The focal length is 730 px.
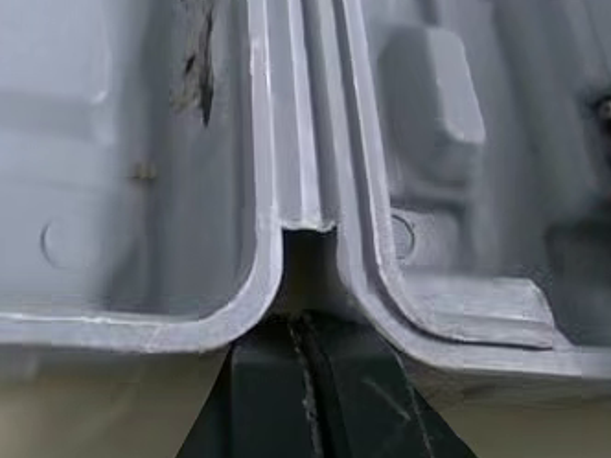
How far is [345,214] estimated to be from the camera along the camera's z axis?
8.7 centimetres

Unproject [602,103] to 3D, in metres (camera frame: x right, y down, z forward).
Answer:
(0.050, -0.021, 0.128)

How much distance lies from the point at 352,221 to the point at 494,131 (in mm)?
55

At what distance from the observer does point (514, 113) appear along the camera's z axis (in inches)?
5.56

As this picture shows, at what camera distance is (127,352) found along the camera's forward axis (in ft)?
0.241

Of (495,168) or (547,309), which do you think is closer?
(547,309)

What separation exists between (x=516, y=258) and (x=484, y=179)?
0.047 feet

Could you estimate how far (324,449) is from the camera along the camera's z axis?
0.217 ft

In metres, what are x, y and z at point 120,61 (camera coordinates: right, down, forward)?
(-0.029, -0.026, 0.112)

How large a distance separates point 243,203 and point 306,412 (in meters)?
0.027

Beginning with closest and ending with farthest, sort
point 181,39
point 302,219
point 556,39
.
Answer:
point 302,219
point 181,39
point 556,39

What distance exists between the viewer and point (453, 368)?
87 mm

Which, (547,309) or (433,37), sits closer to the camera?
(547,309)

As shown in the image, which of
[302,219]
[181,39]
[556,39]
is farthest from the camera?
[556,39]

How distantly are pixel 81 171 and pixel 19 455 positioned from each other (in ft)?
0.132

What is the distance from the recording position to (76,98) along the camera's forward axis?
106 mm

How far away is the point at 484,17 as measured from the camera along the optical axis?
146 mm

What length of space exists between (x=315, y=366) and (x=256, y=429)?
1.2 cm

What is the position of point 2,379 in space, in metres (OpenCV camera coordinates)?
(-0.038, 0.019, 0.086)

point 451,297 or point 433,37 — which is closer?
point 451,297

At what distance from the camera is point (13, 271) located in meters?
0.094

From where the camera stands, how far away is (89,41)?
11.1cm
